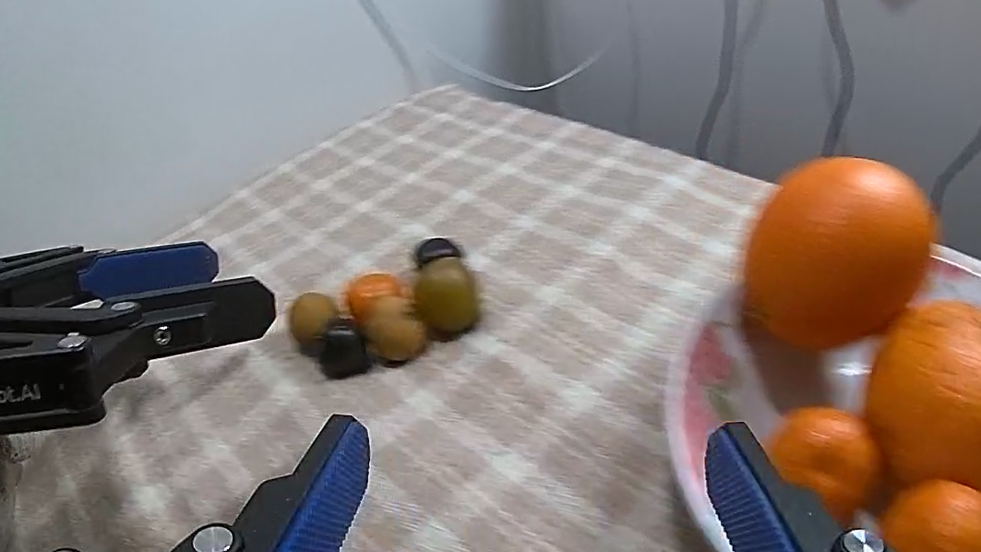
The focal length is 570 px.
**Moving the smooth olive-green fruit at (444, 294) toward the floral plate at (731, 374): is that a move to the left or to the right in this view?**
right

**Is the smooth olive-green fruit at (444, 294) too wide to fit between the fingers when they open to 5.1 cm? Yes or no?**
no

